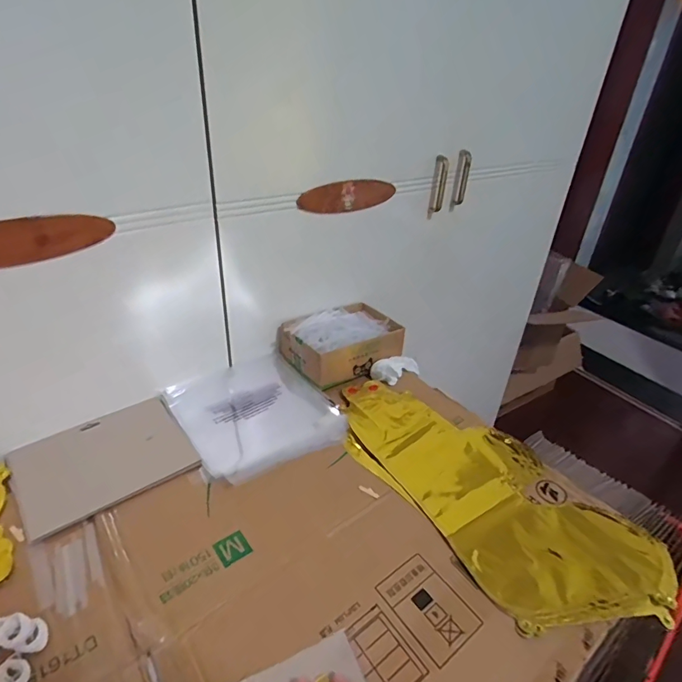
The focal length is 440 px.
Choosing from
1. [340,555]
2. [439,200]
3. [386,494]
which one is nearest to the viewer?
[340,555]

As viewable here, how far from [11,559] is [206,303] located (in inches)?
15.58

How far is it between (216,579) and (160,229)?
0.45 m

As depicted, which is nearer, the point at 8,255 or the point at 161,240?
the point at 8,255

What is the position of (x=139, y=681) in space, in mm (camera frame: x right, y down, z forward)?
(-175, 295, 385)

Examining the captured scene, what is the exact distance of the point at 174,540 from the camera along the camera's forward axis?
0.49 m

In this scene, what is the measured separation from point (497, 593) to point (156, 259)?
0.60 metres

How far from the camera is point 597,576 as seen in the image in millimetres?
496

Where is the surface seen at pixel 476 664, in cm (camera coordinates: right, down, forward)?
(12.6, 30.2, 41.5)

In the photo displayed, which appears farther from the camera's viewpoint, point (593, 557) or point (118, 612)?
point (593, 557)

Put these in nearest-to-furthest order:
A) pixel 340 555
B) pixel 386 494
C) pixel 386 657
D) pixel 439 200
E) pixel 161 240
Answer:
pixel 386 657
pixel 340 555
pixel 386 494
pixel 161 240
pixel 439 200

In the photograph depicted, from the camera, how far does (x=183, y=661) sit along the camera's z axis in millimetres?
400

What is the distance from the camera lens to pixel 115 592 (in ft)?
1.46

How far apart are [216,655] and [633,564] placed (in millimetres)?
465

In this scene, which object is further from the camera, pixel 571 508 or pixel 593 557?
pixel 571 508

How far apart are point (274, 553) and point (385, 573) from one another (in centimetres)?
12.2

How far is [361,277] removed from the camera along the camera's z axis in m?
1.55

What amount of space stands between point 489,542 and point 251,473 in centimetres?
29.7

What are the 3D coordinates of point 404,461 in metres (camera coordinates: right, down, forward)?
(0.086, 0.163, 0.602)

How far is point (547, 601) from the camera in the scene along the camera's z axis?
466 millimetres

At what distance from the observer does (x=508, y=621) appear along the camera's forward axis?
1.469 feet

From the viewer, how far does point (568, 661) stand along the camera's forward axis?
1.392 ft

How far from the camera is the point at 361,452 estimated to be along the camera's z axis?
0.62 meters
